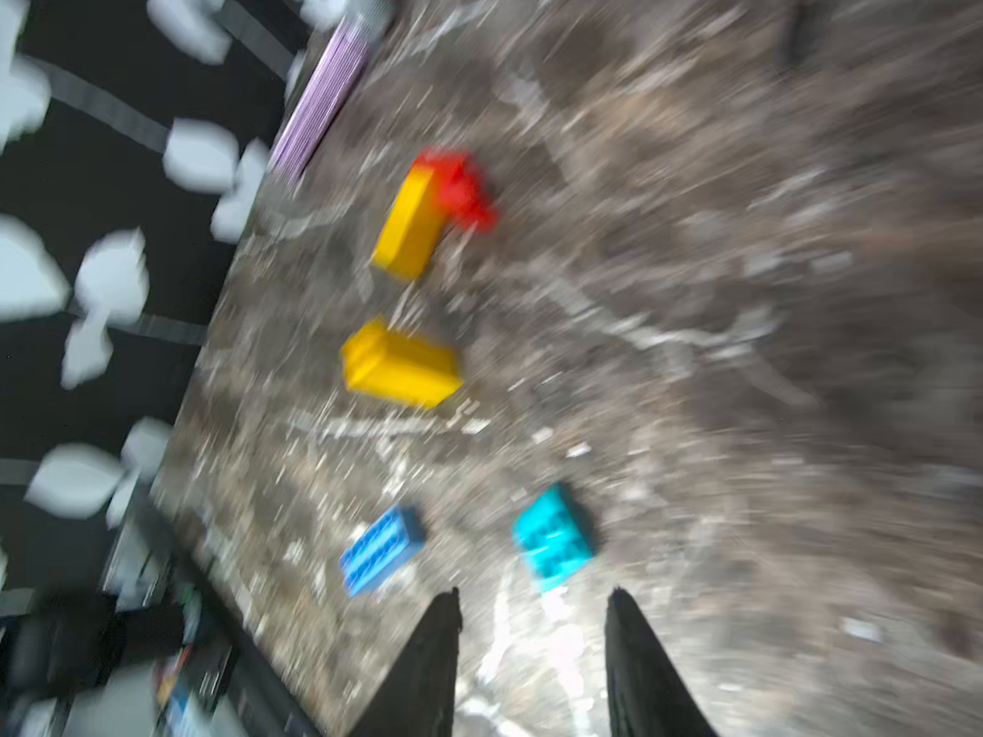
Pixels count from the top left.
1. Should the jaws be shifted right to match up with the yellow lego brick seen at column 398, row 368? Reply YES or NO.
NO
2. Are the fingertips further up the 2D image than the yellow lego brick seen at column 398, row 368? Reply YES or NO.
NO.
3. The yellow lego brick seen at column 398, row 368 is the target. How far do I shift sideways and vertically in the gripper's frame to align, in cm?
Move the gripper 8.7 centimeters left and 3.9 centimeters down.
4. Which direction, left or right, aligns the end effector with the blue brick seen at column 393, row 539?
Should be left.
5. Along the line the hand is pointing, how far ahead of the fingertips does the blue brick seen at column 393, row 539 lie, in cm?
16.1 centimeters along the approach axis.
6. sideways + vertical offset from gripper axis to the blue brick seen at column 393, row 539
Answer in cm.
The in-plane displacement from the gripper axis to the blue brick seen at column 393, row 539 amounts to 9.6 centimeters left and 15.2 centimeters down.
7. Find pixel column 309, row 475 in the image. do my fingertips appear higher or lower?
In the image, the fingertips appear lower than pixel column 309, row 475.
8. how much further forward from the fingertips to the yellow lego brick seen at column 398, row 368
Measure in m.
Something like 0.192 meters.
